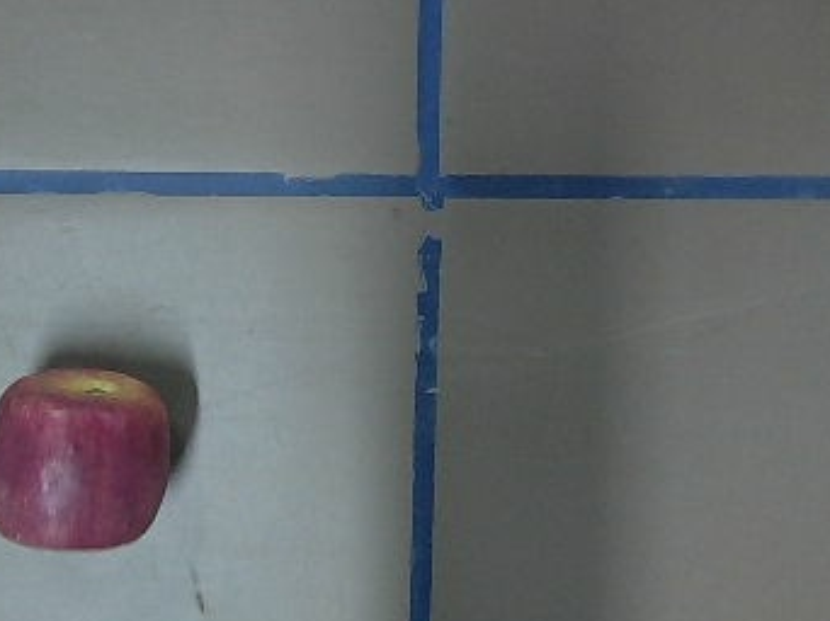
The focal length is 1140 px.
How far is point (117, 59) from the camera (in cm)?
47.5
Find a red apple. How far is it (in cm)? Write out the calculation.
Pixel: (76, 462)
Edges: (75, 369), (75, 549)
Span in pixels = 549 − 369 = 180 px
Actual span ≈ 7.6 cm
Depth = focal length × actual span ÷ span in pixels = 1140 × 7.6 ÷ 180 = 48.1 cm
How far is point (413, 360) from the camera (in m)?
0.506
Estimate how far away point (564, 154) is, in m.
0.486
